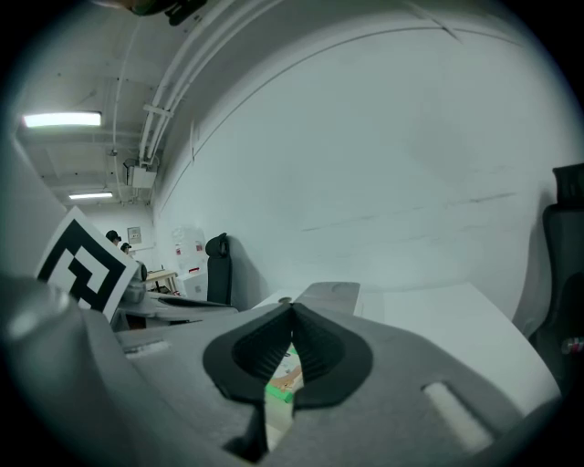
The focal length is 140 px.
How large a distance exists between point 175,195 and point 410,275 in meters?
2.771

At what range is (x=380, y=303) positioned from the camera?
423 millimetres

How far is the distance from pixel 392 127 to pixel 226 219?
1.135m

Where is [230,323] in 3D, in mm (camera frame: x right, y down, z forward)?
(-34, 48, 63)

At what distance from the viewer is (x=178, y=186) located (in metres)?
1.651

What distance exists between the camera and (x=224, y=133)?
3.114 ft

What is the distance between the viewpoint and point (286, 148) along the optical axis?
0.666 metres

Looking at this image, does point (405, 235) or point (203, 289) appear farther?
point (203, 289)

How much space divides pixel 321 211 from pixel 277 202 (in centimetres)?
25.2

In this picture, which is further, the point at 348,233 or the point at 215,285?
the point at 215,285

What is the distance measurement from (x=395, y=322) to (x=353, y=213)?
0.416 metres

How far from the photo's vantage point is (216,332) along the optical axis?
54mm

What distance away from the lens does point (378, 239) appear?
49.6 centimetres

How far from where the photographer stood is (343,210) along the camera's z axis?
0.558 metres

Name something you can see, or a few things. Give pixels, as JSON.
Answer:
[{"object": "bandage box", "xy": [285, 378]}]

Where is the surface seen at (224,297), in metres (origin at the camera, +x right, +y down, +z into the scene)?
(-0.429, 0.395, 0.759)

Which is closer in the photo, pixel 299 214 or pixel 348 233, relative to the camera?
pixel 348 233

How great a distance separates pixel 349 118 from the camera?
0.482m
